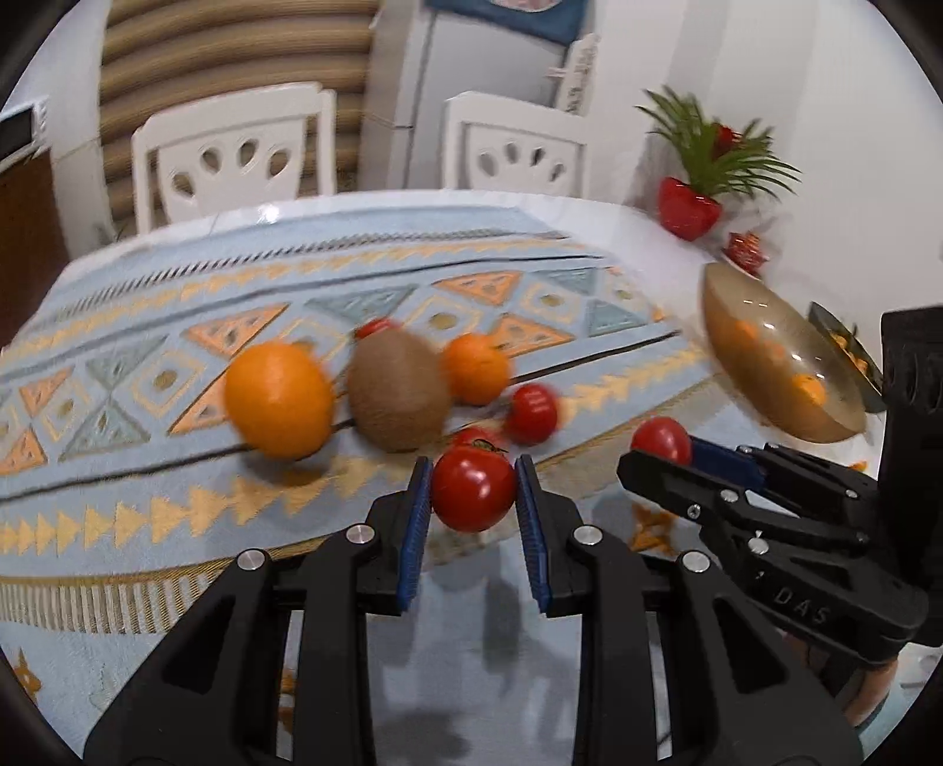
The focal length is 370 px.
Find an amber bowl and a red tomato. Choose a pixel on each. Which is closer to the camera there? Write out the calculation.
Amber bowl: at (767, 353), depth ≈ 22.8 cm
Red tomato: at (472, 501), depth ≈ 10.6 cm
Depths: 10.6 < 22.8
Closer to the camera: red tomato
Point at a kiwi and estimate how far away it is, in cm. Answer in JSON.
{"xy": [398, 388], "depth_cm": 16.1}
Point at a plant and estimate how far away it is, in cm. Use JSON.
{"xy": [687, 205], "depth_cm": 59.1}
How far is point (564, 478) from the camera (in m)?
0.190
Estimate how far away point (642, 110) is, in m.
0.527
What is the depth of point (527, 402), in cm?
18.8
